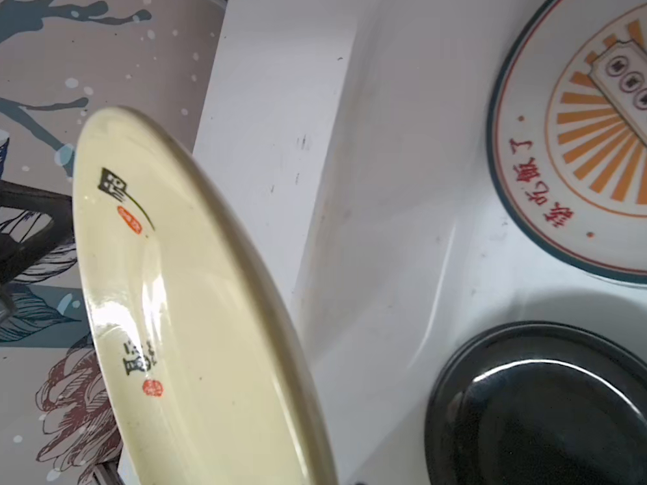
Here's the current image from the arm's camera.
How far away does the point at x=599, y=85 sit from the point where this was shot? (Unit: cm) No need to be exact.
25cm

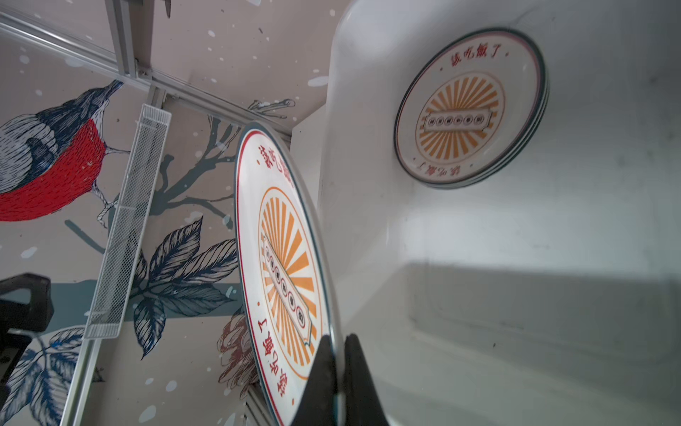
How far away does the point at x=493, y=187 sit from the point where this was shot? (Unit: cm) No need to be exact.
27cm

